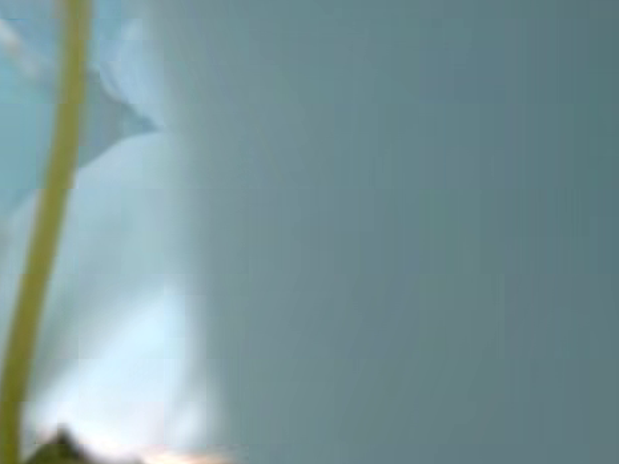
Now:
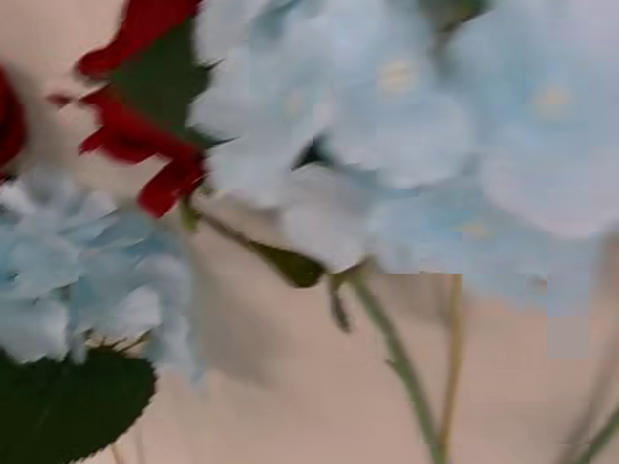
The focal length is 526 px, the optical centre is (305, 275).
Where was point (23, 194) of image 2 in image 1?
out of view
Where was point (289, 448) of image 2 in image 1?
out of view
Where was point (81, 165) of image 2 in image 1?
out of view
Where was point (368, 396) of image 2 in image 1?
out of view
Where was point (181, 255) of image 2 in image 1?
out of view
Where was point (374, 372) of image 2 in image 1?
out of view
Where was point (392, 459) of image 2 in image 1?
out of view
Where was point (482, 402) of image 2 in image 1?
out of view
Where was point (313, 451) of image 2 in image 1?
out of view
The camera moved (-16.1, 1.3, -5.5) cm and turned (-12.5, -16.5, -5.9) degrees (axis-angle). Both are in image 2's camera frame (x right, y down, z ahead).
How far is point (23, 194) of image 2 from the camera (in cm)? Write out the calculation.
Match in image 1: out of view, so can't triangulate
Depth by eye ≈ 23.8 cm
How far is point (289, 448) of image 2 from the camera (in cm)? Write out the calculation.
Match in image 1: out of view, so can't triangulate
Depth by eye ≈ 32.1 cm
